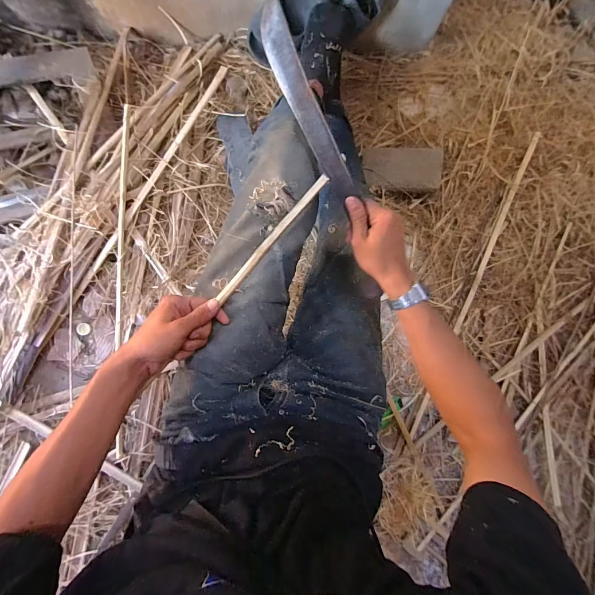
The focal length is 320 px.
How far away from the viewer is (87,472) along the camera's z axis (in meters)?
0.391

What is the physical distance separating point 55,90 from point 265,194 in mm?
907

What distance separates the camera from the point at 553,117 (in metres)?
0.951

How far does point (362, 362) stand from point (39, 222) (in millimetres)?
870

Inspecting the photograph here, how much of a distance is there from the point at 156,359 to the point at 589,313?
108.0 cm

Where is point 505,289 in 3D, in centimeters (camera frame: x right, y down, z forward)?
(57.2, -2.1, 88.5)

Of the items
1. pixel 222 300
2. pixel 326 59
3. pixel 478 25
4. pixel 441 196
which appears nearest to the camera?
pixel 222 300

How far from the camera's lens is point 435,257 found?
896 mm

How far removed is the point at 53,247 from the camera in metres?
0.797

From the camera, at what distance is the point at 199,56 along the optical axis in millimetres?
904

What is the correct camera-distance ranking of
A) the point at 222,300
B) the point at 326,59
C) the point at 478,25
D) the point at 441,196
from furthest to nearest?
the point at 478,25
the point at 441,196
the point at 326,59
the point at 222,300

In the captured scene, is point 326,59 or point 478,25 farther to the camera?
point 478,25

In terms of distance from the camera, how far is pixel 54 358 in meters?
0.819

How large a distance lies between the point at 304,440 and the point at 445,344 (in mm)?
234

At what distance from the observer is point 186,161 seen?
870 mm

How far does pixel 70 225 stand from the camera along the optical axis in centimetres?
80.0

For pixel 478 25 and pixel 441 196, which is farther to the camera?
pixel 478 25

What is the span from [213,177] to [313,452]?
75.5cm

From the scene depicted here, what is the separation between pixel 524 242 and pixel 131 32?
1254 mm

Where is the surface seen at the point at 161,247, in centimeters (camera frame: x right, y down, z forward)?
(-35.9, -13.1, 85.1)

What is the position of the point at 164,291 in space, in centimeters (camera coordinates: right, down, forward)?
(-34.3, -1.6, 83.3)

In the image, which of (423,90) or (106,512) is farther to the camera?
(423,90)

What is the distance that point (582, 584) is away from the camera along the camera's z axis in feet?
0.861
